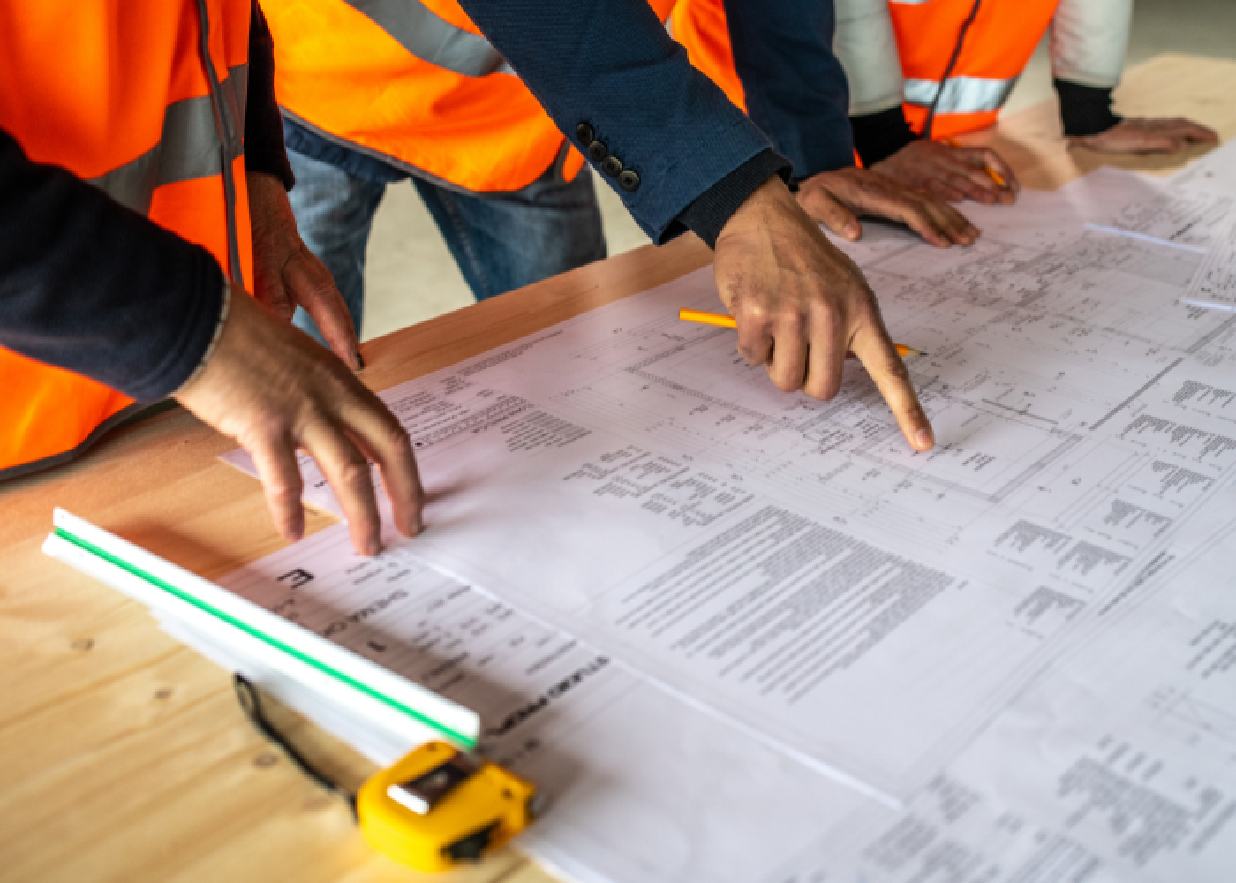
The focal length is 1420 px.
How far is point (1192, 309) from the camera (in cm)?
107.6
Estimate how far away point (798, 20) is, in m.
1.301
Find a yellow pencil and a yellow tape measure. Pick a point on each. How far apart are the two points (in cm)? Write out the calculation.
Yellow pencil: at (733, 325), depth ≈ 104.1 cm
Yellow tape measure: at (444, 807), depth ≈ 62.7 cm
Difference across the image ≈ 29.6 cm
Depth difference = 104.1 - 62.7 = 41.4 cm
Total distance = √(difference across the image² + depth difference²) = √(29.6² + 41.4²) = 50.9 cm
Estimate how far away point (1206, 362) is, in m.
0.991
